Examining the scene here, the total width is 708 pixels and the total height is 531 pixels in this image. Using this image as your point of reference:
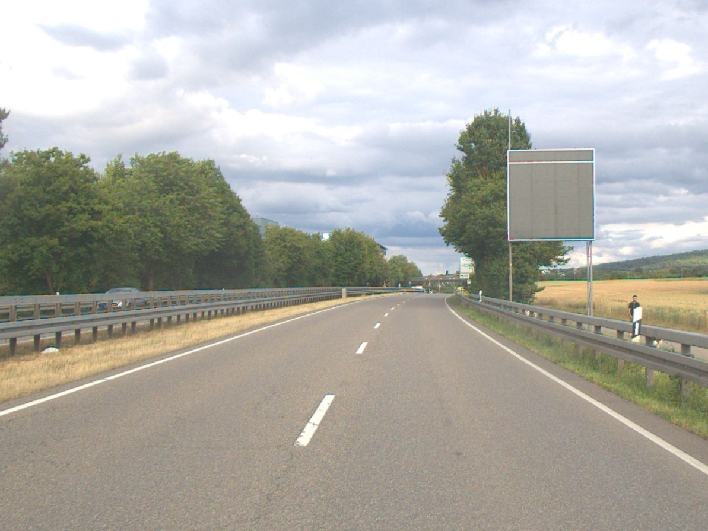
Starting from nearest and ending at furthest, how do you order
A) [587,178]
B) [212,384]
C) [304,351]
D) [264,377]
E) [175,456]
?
1. [175,456]
2. [212,384]
3. [264,377]
4. [304,351]
5. [587,178]

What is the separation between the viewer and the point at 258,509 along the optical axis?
6518mm

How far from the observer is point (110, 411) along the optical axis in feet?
37.5

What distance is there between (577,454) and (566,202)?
31.8 meters

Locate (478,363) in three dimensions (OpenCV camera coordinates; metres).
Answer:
(2.41, 1.81, 18.50)

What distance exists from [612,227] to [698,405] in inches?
1061

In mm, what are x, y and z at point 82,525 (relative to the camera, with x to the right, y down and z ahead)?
(-1685, 1545, 6089)

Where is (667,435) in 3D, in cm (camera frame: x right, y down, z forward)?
(321, 166, 957)

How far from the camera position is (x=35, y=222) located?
5959cm

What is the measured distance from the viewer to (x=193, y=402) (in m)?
12.2

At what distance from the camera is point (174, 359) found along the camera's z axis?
18578mm

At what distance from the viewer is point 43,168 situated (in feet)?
205

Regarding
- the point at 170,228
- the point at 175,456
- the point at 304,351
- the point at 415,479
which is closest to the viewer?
the point at 415,479

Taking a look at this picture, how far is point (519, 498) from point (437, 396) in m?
6.31

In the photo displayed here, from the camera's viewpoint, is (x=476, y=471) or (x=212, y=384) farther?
(x=212, y=384)

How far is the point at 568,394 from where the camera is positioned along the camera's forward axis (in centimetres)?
1320

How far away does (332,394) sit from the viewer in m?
13.1

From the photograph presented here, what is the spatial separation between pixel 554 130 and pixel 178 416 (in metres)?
31.0

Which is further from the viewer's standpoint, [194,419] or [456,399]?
[456,399]

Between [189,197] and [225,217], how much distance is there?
4.71 meters

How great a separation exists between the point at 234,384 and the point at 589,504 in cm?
844

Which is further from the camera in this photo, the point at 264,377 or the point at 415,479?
the point at 264,377

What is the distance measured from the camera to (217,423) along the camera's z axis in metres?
10.4
